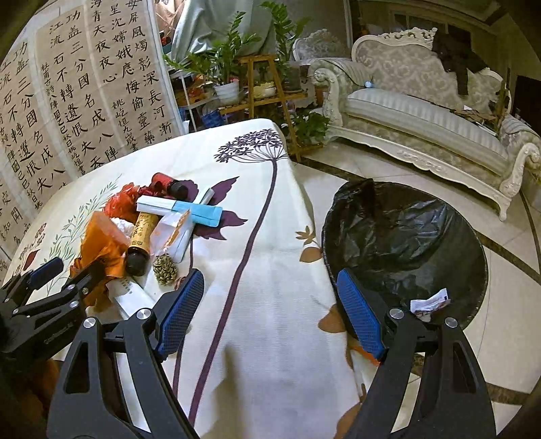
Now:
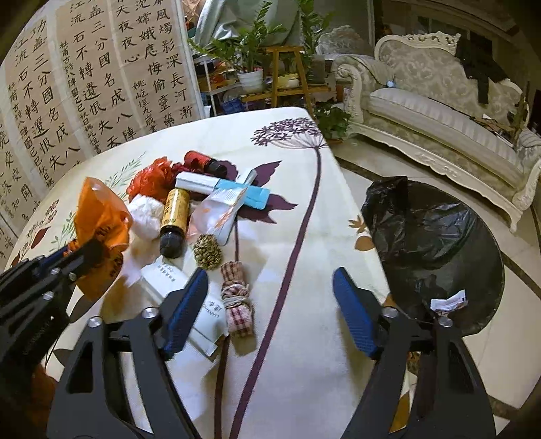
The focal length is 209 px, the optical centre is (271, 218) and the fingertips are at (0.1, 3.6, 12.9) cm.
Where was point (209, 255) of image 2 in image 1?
[165, 272]
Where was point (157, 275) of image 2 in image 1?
[124, 292]
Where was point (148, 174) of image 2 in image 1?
[116, 201]
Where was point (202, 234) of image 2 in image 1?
[157, 254]
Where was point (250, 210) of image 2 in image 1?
[205, 228]
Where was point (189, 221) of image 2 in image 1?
[150, 242]
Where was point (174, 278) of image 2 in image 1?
[137, 294]
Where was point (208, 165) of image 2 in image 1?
[170, 186]
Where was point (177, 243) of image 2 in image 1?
[140, 263]
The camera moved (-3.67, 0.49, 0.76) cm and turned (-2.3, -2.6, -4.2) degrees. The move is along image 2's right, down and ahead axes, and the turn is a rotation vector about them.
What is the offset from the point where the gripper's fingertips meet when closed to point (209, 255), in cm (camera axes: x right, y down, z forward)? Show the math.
Same point in image 1: (165, 272)
Lens distortion: too large to triangulate
Depth by eye: about 15.0 cm
Right of the camera: about -4.6 cm
Down from the camera: about 2.8 cm
From the fingertips = (right, down, depth) - fingertips = (-4.6, 2.8, 15.0) - (0.1, 3.6, 12.9) = (-4.7, -0.8, 2.1) cm
Is that point where the fingertips would close? no
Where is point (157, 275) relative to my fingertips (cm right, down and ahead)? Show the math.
Same point in image 1: (124, 292)
Lens distortion: too large to triangulate
Depth by eye: about 14.2 cm
Right of the camera: about -8.9 cm
Down from the camera: about 4.5 cm
From the fingertips = (right, down, depth) - fingertips = (-8.9, 4.5, 14.2) - (0.1, 3.6, 12.9) = (-9.0, 0.9, 1.3) cm
Is that point where the fingertips would close? no
